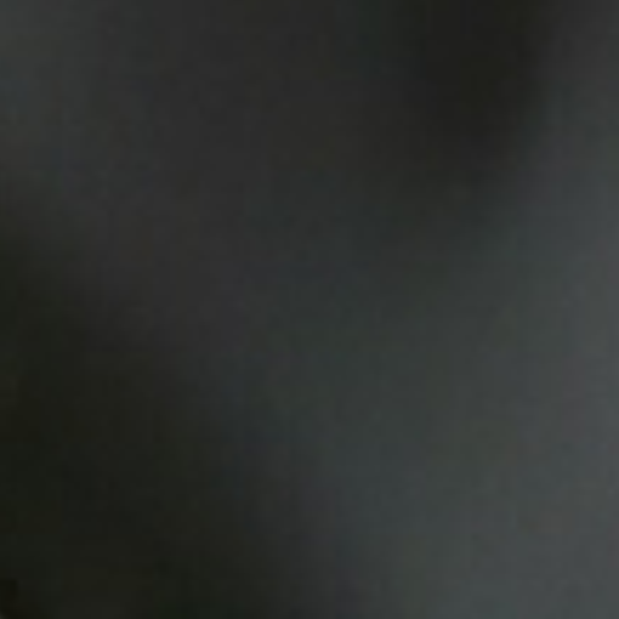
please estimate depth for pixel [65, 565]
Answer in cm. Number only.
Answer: 13.5
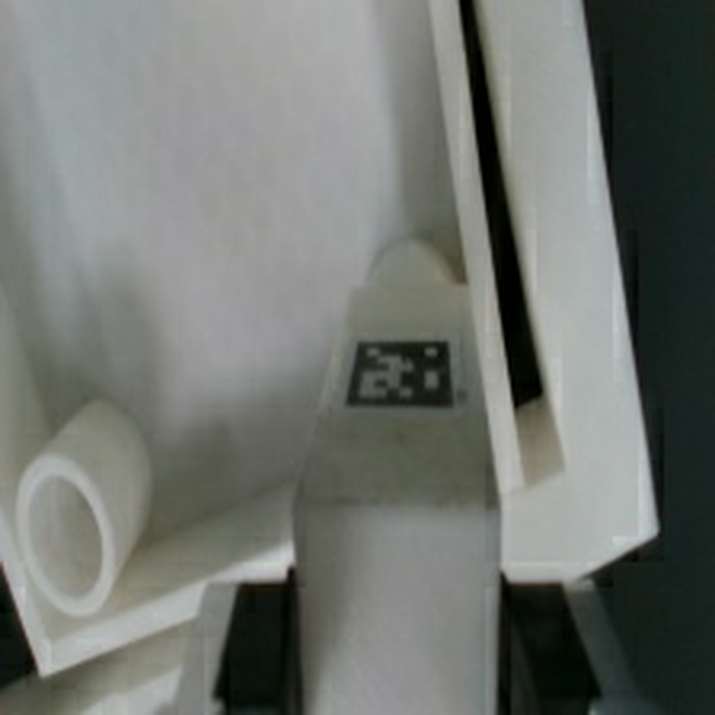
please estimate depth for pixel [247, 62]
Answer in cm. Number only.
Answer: 14.8
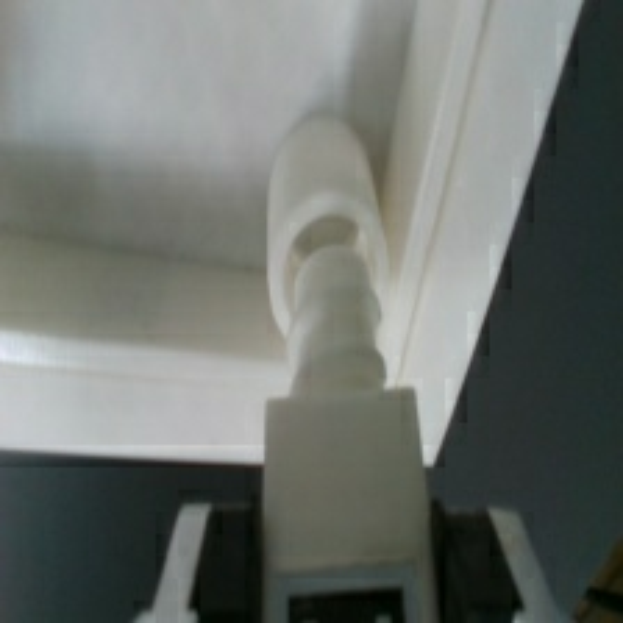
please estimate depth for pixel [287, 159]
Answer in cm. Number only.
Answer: 12.7
